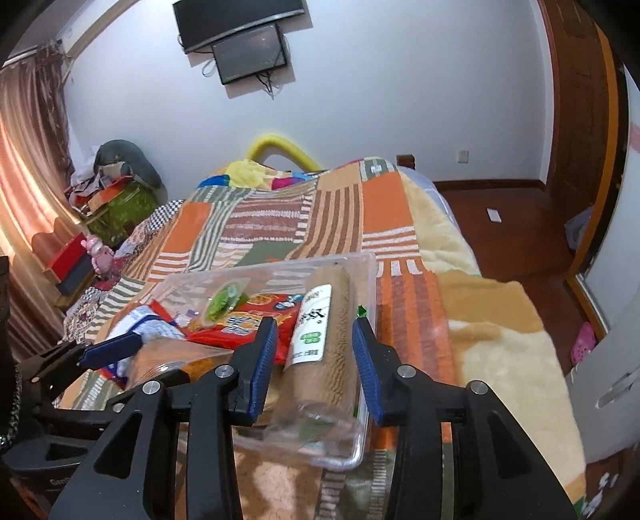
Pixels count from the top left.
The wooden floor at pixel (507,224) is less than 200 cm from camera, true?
yes
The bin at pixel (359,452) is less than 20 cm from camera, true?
yes
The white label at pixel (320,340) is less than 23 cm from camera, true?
yes
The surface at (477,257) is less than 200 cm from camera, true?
yes
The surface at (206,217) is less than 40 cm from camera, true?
no
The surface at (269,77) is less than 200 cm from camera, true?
yes
